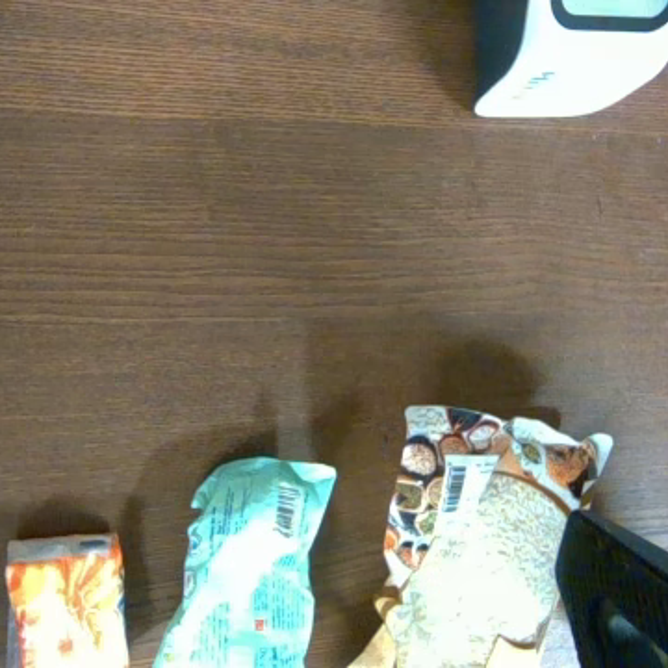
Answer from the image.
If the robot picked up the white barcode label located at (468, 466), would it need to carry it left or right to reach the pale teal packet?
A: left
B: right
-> A
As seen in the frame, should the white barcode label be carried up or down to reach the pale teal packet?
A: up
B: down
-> B
